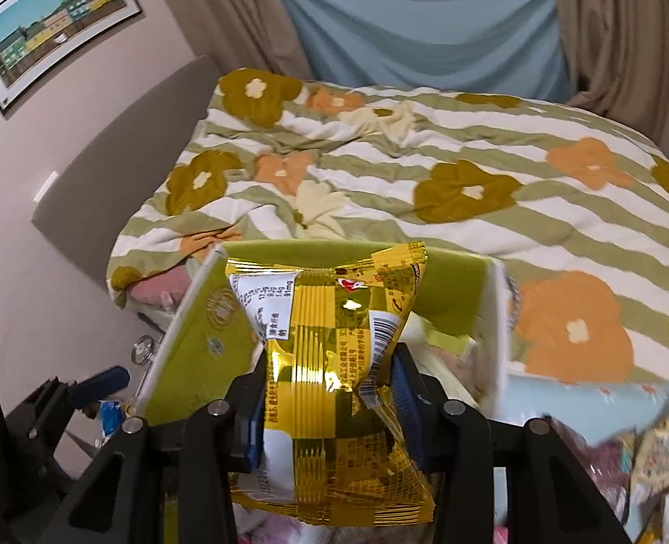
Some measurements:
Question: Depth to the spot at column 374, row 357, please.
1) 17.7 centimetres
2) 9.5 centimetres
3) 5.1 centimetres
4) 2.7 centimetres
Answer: 2

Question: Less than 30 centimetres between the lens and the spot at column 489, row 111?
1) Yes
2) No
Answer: 2

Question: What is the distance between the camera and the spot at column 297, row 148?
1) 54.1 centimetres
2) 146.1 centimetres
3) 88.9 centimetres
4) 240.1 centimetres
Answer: 3

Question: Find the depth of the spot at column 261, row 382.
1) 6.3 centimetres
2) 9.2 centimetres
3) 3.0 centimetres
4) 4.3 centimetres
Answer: 2

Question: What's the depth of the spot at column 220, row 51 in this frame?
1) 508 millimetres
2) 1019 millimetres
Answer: 2

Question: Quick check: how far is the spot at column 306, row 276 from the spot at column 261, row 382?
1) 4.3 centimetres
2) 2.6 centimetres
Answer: 1

